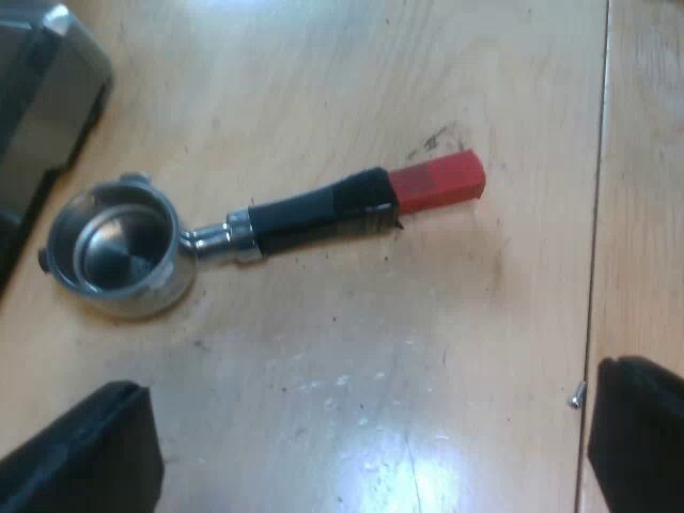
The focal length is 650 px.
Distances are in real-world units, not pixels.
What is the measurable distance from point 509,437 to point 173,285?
0.548 feet

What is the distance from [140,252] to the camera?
12.37 inches

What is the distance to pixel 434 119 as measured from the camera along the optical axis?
0.365 metres

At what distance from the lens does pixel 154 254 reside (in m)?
0.312

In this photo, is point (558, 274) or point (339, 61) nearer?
point (558, 274)

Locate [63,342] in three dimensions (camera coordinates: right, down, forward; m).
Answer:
(-0.135, 0.033, 0.306)

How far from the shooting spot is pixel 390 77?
1.240 feet

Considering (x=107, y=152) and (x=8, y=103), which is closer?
(x=8, y=103)

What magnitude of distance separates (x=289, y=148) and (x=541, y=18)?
177mm

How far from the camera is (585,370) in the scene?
303 millimetres

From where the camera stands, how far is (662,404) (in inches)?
3.76

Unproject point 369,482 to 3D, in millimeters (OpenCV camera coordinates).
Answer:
(8, 90, 281)

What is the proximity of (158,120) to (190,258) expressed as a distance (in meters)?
0.100

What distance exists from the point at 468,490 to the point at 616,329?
0.106 m

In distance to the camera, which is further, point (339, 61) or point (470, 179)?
point (339, 61)

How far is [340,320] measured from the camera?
313 millimetres

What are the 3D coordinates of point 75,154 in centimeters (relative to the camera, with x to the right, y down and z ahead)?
(-14.9, -6.4, 35.3)

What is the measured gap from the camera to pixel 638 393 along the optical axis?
0.101m

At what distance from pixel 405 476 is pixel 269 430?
2.48 inches

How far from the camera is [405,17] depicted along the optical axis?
1.304 ft

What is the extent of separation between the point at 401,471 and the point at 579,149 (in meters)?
0.199
